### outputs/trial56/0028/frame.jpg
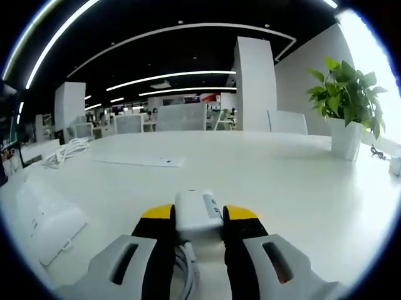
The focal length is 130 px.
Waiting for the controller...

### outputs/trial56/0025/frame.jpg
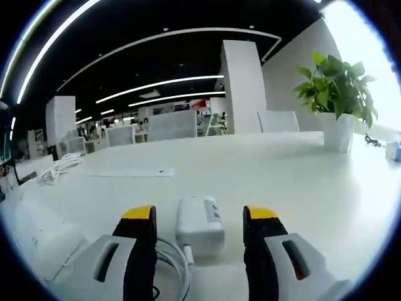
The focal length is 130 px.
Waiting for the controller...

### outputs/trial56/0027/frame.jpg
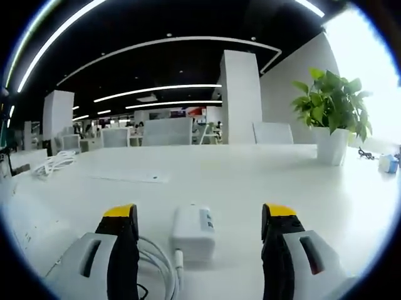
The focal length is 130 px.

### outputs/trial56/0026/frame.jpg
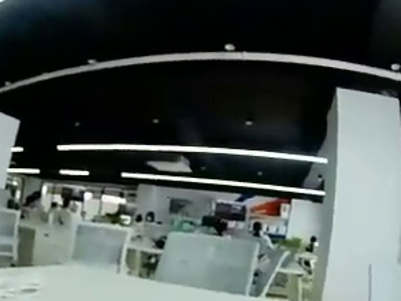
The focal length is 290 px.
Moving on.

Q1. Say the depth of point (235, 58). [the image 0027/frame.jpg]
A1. 217 cm

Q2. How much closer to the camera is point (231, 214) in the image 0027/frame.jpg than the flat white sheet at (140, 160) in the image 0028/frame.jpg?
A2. 15 cm

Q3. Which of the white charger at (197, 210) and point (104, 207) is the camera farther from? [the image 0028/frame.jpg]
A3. point (104, 207)

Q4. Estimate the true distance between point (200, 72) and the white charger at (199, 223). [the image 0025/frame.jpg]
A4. 447 cm

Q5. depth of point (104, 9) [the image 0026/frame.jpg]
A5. 233 cm

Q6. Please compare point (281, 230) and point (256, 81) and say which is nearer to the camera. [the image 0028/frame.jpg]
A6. point (281, 230)

